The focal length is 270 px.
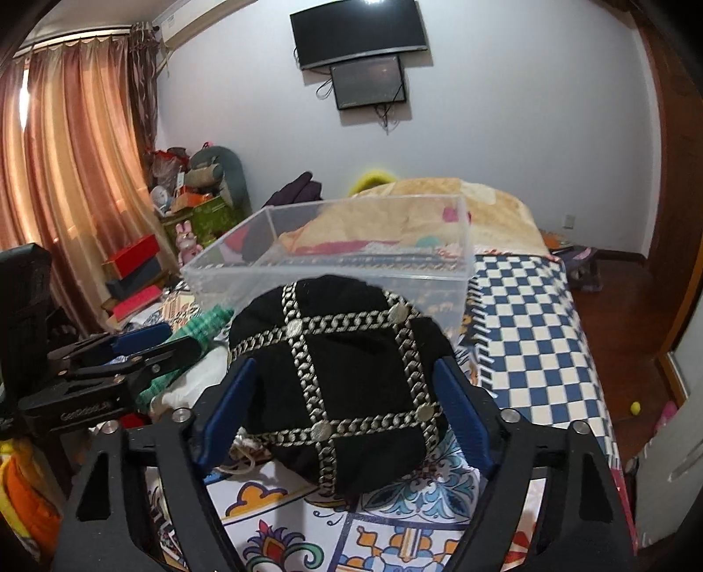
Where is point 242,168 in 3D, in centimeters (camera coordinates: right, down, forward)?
(-68.6, -84.0, 162.3)

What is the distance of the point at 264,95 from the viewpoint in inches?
53.63

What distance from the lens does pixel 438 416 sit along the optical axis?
108 millimetres

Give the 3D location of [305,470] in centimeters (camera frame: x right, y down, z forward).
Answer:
(-1.7, 8.1, 10.4)

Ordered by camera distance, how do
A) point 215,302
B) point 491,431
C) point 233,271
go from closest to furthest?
1. point 491,431
2. point 233,271
3. point 215,302

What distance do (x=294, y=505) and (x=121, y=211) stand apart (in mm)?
2016

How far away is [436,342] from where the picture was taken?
0.377 feet

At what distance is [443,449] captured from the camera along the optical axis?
13.3 cm

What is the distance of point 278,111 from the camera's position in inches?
55.64

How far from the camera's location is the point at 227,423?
0.255 feet

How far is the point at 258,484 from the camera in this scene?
130 millimetres

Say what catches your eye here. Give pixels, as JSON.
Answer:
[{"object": "black chain-trimmed pouch", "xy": [338, 387]}]

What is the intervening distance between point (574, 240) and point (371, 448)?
2019 mm

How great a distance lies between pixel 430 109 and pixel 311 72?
29.11 inches

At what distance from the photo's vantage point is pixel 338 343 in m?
0.116

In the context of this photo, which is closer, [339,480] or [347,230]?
[339,480]

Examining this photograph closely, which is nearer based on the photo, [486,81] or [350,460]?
[350,460]

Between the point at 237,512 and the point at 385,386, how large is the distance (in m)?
0.122
